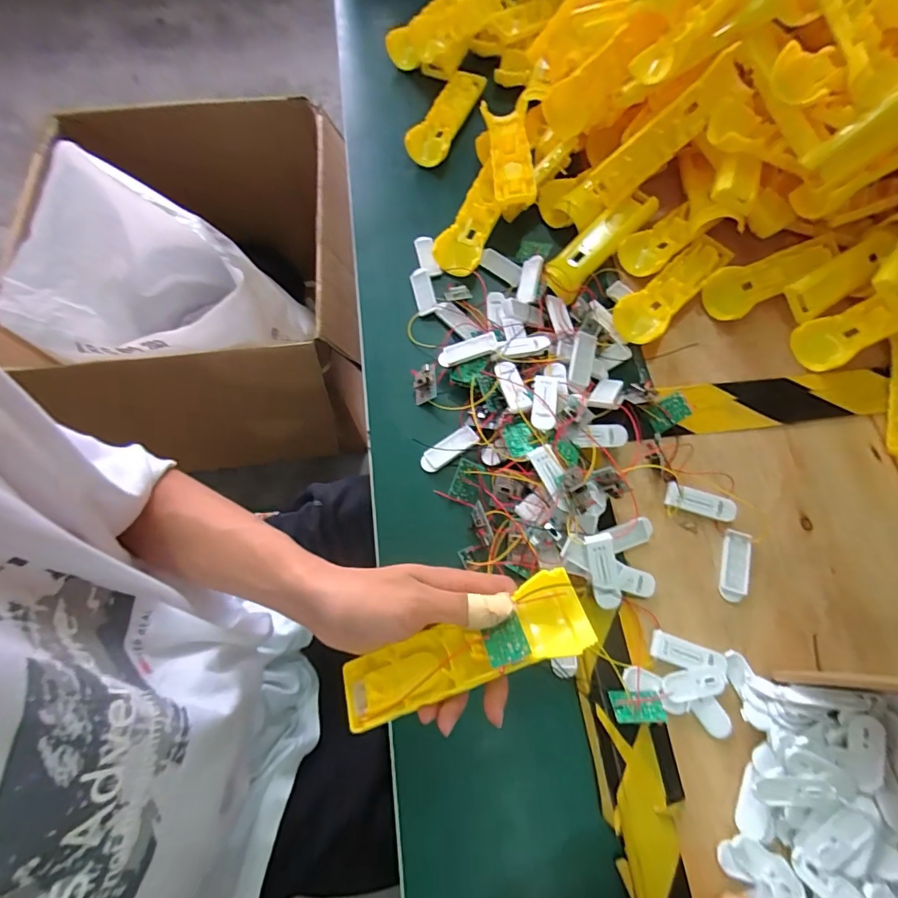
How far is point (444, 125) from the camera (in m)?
0.566
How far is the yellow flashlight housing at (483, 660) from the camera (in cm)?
29.4
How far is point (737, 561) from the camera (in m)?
0.380
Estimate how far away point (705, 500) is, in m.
0.396
